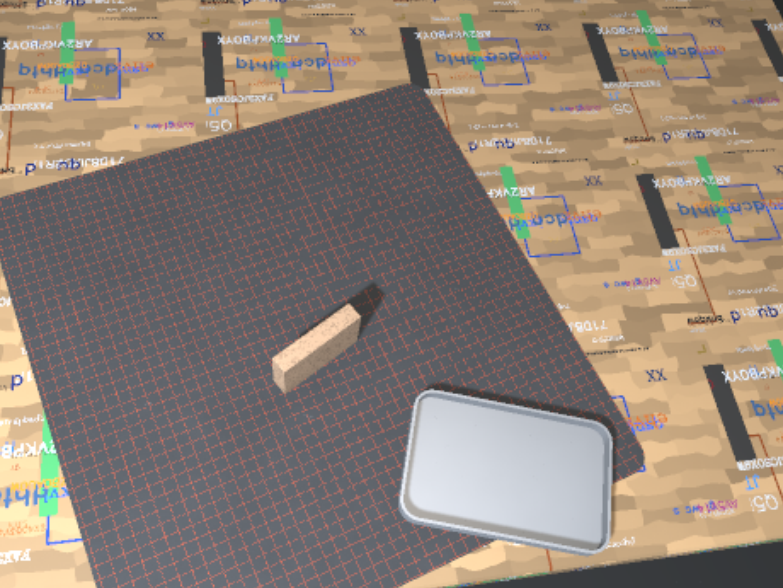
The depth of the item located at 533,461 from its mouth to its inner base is 1.0 centimeters.
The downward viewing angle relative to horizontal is 61 deg.
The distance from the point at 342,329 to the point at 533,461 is 16.2 centimeters.
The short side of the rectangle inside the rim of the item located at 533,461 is 8.8 centimeters.
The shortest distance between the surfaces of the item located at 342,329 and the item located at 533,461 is 6.2 centimeters.
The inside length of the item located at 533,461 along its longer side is 13.8 centimeters.
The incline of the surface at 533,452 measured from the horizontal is 0 deg.
